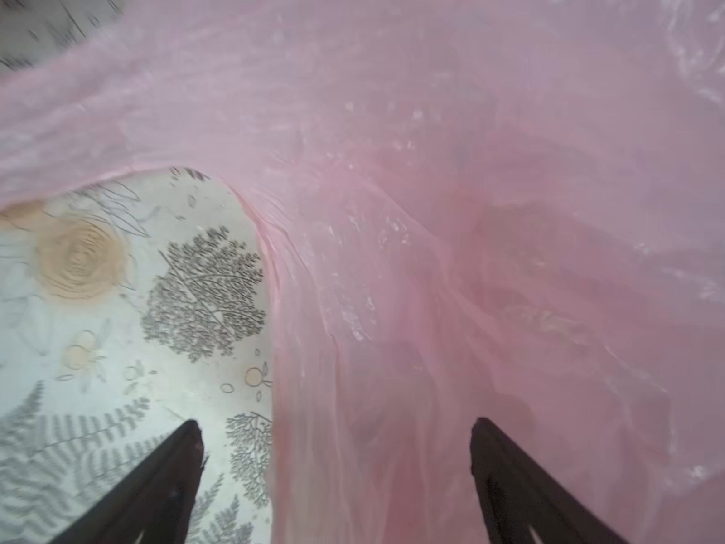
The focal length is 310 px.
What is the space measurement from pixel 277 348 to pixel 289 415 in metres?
0.034

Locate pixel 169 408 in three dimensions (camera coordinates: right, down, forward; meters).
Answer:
(-0.094, 0.062, 0.142)

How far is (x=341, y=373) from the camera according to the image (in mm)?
168

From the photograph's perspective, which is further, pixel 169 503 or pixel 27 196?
pixel 27 196

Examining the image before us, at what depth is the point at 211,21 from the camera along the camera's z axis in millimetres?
149

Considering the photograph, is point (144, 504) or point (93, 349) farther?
point (93, 349)

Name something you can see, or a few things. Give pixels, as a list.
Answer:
- pink plastic bag (519,188)

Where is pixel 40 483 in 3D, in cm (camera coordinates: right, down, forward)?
(-14.4, 8.8, 12.6)

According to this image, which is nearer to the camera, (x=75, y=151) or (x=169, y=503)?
(x=169, y=503)

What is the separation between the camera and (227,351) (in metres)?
0.150

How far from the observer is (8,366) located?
12.3 centimetres

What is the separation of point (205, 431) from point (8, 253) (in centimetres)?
11.7

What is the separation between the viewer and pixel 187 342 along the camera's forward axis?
0.145 meters

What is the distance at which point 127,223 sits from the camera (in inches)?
5.42

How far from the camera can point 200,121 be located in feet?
0.484

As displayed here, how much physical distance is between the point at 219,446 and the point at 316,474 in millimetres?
52

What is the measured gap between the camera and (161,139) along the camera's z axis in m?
0.142

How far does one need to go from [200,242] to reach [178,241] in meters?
0.010
